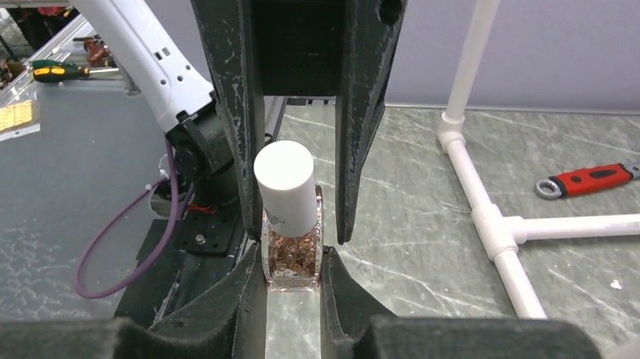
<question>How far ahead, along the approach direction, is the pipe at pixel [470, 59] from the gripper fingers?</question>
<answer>Looks like 37.1cm.</answer>
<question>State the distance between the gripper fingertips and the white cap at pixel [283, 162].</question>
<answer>Looks like 6.0cm.</answer>
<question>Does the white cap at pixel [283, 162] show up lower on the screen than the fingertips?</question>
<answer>No.</answer>
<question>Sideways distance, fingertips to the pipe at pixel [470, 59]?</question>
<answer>For the pipe at pixel [470, 59]: 21.0cm to the right.</answer>
